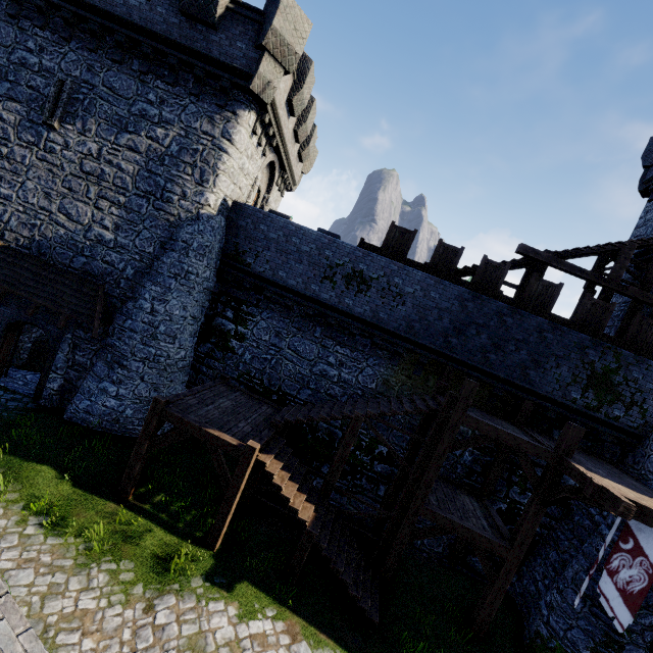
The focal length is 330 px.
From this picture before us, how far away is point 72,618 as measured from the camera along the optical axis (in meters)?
6.43

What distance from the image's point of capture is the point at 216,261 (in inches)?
528

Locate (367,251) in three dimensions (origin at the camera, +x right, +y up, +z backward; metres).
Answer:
(1.65, 2.99, -13.04)

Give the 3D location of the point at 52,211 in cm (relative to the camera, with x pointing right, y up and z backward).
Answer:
(-1041, 436, -1241)

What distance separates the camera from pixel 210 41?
1147 centimetres

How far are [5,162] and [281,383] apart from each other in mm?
13392

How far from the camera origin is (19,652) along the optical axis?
233 cm

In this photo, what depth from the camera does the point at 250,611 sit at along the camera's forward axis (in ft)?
25.4

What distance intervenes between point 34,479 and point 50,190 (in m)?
10.2

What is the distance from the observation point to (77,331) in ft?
41.9

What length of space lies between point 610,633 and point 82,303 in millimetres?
19239

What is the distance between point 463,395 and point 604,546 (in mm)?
4389

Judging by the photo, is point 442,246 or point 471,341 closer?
point 471,341

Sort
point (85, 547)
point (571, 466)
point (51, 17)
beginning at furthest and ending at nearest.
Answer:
1. point (51, 17)
2. point (571, 466)
3. point (85, 547)

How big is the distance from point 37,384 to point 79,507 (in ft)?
23.0

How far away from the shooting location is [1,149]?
12219 millimetres

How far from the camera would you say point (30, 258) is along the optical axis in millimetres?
12352

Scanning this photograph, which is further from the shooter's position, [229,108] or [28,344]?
[28,344]

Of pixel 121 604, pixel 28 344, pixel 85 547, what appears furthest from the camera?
pixel 28 344

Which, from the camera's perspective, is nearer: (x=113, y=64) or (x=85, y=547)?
(x=85, y=547)

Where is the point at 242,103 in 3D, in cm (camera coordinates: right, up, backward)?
(-312, 827, -1211)

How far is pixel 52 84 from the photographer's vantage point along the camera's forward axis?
12039mm

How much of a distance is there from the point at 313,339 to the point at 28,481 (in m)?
9.85
